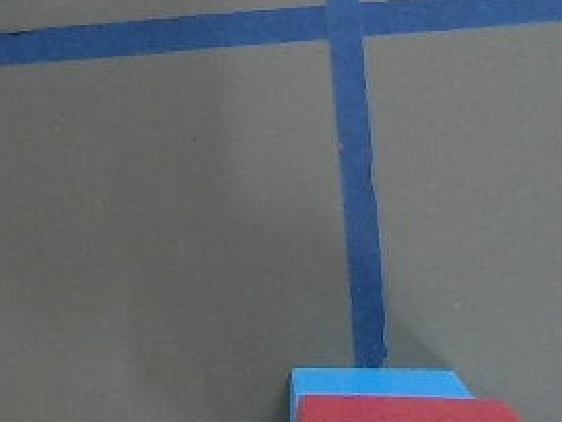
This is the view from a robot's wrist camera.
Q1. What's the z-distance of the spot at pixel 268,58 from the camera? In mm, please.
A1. 274 millimetres

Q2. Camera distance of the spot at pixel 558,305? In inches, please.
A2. 11 inches

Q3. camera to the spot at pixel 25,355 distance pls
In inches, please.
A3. 11 inches

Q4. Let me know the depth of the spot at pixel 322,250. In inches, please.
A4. 11 inches

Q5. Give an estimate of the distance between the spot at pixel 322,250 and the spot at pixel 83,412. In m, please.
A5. 0.08 metres

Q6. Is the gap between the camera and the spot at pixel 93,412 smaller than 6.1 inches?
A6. no

